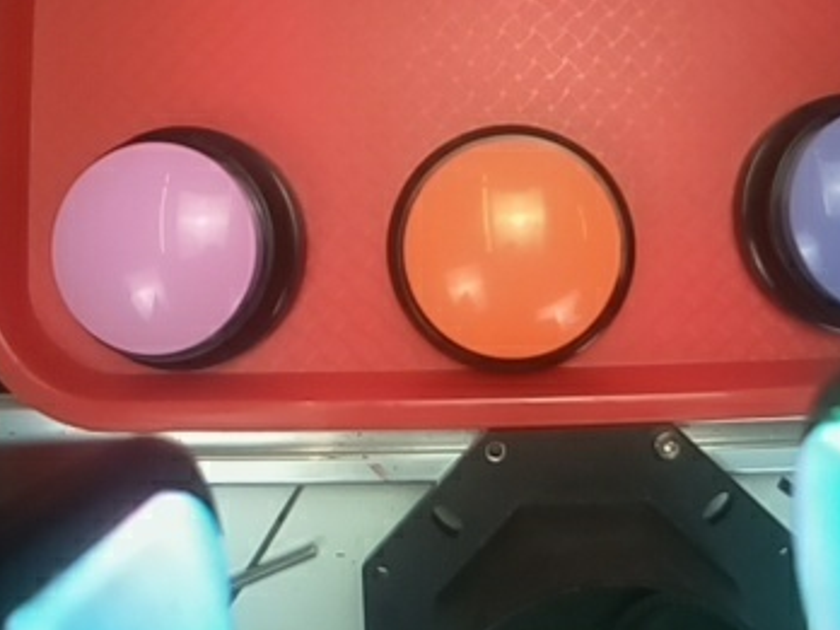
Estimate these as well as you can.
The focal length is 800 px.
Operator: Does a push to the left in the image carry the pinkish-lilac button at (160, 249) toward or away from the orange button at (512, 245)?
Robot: away from
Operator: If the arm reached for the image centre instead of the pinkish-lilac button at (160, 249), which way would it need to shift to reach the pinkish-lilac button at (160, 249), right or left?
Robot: left
